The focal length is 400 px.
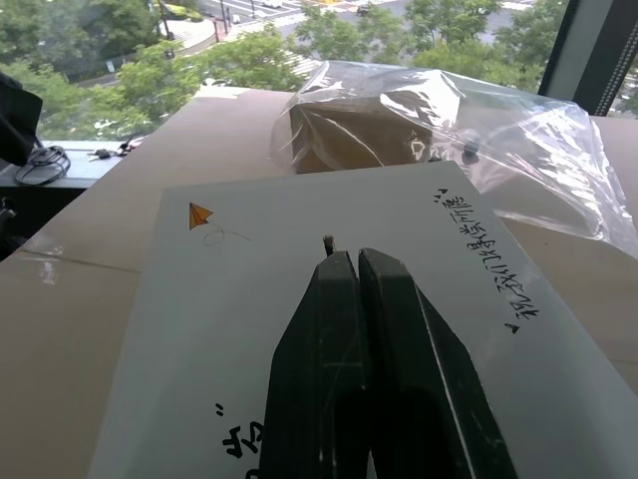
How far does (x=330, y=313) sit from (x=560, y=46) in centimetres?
104.1

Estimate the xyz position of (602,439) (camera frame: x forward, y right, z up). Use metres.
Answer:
(0.082, 0.061, -0.042)

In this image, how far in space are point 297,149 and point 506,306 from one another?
0.852ft

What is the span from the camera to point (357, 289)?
7.8cm

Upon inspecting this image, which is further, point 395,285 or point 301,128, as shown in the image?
point 301,128

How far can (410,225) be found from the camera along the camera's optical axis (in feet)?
0.455

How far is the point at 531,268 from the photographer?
0.119 meters

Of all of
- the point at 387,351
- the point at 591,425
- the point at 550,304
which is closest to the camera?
the point at 387,351

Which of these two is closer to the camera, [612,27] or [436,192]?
[436,192]

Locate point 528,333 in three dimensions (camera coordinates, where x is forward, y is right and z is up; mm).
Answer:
(102, 56, -25)

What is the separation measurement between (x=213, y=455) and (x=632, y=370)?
10.06 inches

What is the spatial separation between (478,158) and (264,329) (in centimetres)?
26.7

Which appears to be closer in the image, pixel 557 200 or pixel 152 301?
pixel 152 301

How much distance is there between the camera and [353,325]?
66mm

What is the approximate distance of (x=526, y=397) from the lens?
0.293ft

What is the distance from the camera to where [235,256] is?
0.429ft

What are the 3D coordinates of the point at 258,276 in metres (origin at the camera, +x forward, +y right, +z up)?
(0.123, -0.018, -0.012)

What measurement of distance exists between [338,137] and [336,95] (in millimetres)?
39

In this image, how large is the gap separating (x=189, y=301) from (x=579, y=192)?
32.6cm

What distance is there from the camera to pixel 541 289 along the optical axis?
0.113 m

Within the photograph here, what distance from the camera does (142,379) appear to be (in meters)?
0.099

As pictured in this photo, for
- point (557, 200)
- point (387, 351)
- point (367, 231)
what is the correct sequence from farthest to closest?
1. point (557, 200)
2. point (367, 231)
3. point (387, 351)

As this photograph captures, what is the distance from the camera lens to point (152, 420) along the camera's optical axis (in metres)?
0.090
